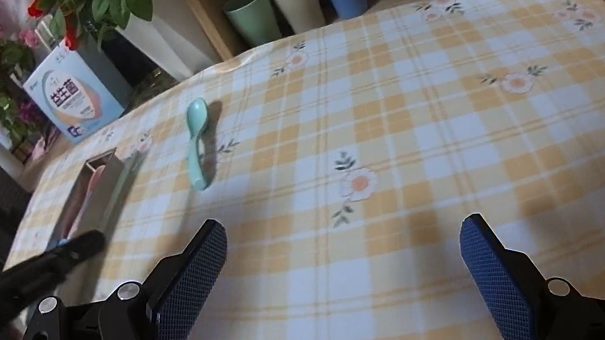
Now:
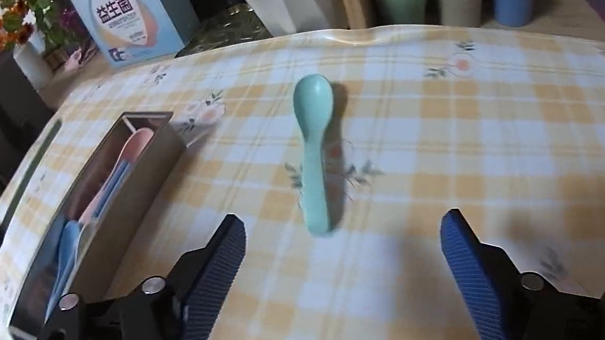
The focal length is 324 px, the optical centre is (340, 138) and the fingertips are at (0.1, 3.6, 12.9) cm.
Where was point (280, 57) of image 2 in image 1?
[182, 95]
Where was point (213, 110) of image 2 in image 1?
[145, 143]
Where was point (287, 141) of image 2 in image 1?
[187, 144]
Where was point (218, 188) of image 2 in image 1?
[151, 185]
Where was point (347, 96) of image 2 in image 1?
[221, 106]
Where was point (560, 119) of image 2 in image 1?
[364, 69]
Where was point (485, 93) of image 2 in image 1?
[310, 73]
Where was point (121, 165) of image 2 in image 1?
[89, 195]
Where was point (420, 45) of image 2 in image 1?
[269, 56]
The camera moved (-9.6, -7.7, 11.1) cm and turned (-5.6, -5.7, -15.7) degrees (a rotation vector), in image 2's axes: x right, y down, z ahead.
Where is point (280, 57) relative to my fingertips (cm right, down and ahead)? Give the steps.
Same point in image 1: (182, 95)
Lens distortion: too large to triangulate
Depth ≈ 35.1 cm
Right of the camera ≈ -6.7 cm
Down from the camera ≈ -9.2 cm
From the fingertips = (right, down, depth) - fingertips = (-6.7, -9.2, 35.1) - (0.1, 3.6, 12.9) = (-6.8, -12.8, 22.2) cm
Between the fingers? no
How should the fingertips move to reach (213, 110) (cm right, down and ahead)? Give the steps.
Same point in image 1: (145, 143)
Lens distortion: too large to triangulate
Depth ≈ 32.8 cm
Right of the camera ≈ -13.6 cm
Down from the camera ≈ -3.0 cm
From the fingertips = (right, down, depth) - fingertips = (-13.6, -3.0, 32.8) - (0.1, 3.6, 12.9) = (-13.7, -6.6, 19.9) cm
Between the fingers? no
